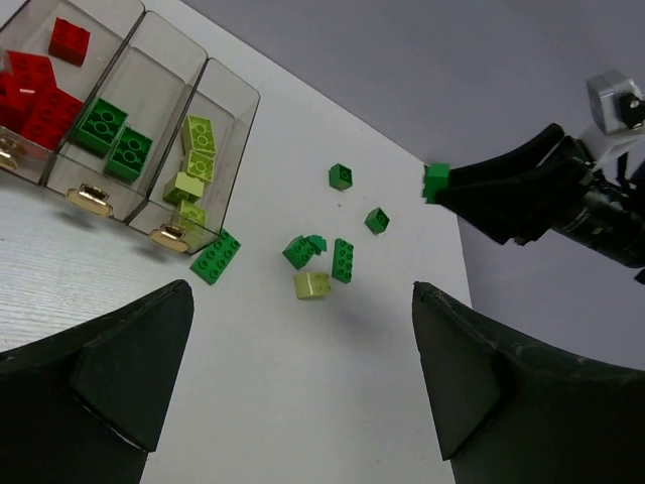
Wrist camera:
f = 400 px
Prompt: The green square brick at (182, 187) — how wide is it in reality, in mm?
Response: 38 mm

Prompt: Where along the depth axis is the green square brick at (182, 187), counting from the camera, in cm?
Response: 42.7 cm

